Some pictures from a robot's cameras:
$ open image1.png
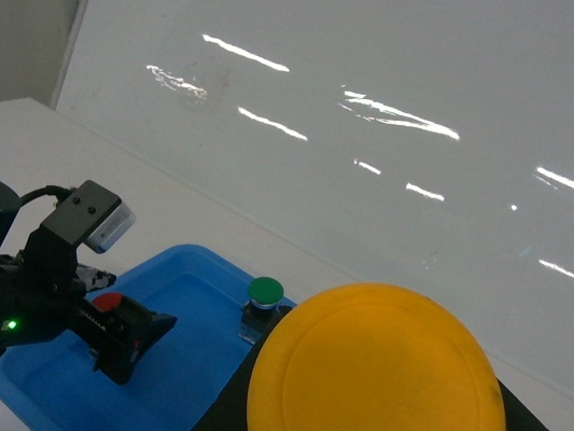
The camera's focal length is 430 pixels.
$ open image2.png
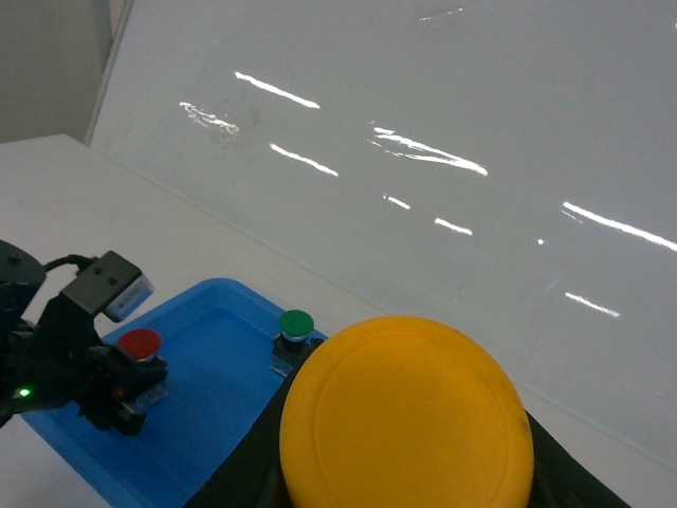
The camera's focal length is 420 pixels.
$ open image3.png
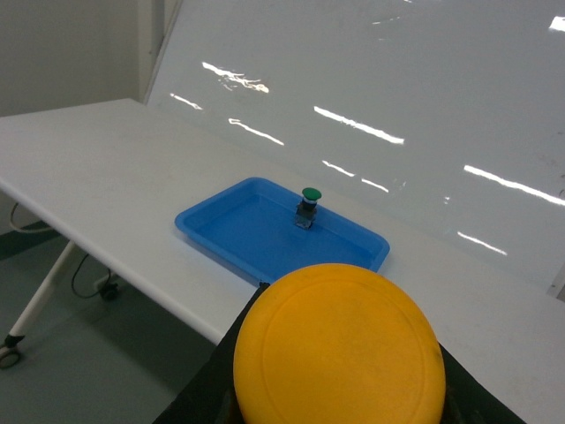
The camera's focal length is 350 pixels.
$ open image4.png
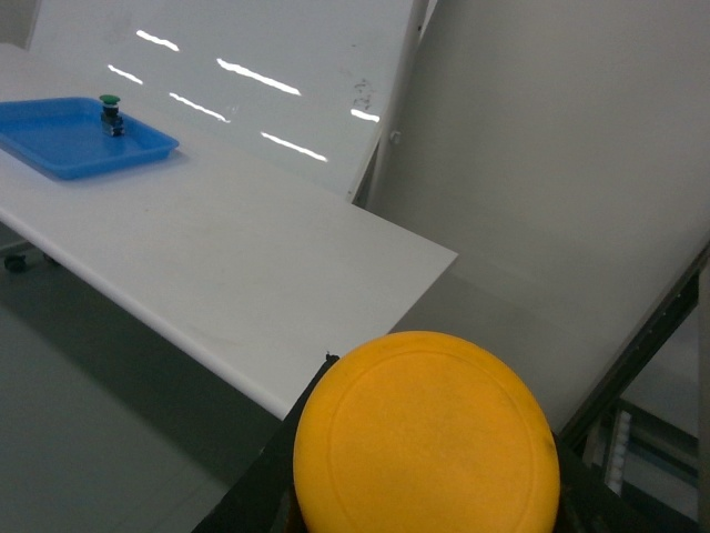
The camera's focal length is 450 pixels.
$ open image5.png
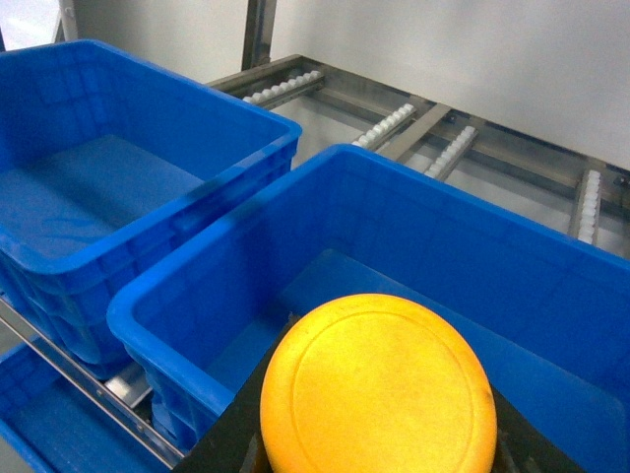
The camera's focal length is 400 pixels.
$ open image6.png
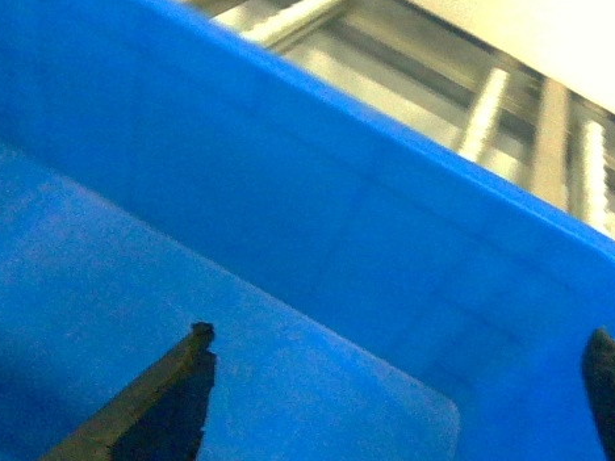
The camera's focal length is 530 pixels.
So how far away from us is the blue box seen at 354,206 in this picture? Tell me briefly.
27.7cm.
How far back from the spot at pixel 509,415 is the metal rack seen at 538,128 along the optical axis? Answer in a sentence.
The gap is 41.3cm.
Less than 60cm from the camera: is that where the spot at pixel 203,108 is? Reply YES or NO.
YES
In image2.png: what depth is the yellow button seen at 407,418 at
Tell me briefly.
Around 6.6cm.
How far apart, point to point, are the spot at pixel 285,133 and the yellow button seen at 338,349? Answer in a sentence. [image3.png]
The distance is about 86.8cm.
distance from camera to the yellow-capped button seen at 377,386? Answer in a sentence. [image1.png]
I'd estimate 6.5cm.
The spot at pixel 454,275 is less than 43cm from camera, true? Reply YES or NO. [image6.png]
YES
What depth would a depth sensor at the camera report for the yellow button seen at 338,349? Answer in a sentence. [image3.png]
The depth is 6.5cm.
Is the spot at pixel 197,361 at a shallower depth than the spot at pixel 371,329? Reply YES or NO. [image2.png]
NO
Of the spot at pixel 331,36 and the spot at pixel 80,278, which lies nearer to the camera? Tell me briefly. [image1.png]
The spot at pixel 80,278.
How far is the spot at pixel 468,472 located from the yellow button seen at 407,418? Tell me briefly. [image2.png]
1.1cm
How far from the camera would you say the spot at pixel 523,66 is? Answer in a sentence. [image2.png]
Its depth is about 53.7cm.
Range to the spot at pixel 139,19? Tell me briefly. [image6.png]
Somewhere near 26.5cm.
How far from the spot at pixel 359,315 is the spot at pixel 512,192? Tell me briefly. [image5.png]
About 103.9cm, straight-line.
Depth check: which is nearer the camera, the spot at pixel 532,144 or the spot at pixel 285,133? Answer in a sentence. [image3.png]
Pretty sure it's the spot at pixel 532,144.
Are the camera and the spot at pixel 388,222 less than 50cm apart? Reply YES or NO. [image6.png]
YES
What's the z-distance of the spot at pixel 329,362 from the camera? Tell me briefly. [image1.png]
Around 6.7cm.
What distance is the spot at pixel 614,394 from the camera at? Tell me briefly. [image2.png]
53.1cm from the camera.
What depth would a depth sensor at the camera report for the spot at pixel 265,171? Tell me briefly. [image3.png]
Roughly 86.5cm from the viewpoint.
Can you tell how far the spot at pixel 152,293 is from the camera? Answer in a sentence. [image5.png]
Its depth is about 27.8cm.
